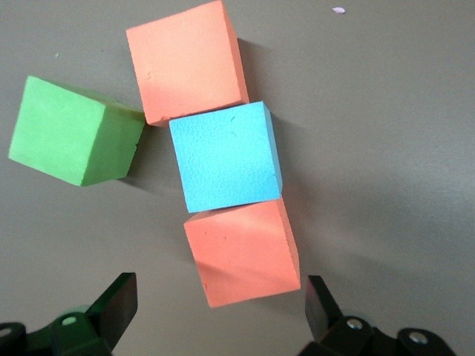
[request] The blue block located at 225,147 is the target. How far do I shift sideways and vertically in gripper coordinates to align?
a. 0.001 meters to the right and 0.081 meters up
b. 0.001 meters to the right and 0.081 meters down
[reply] a
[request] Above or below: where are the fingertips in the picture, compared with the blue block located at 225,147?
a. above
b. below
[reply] b
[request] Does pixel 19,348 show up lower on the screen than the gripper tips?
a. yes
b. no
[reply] a
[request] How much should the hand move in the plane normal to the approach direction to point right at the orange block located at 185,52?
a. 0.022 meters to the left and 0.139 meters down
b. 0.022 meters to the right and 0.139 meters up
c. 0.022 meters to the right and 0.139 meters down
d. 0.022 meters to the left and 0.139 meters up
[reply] d
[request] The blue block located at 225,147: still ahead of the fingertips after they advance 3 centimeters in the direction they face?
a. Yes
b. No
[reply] b
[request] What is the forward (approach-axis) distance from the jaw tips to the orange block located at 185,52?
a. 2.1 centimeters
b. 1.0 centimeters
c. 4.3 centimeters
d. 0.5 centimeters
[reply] a
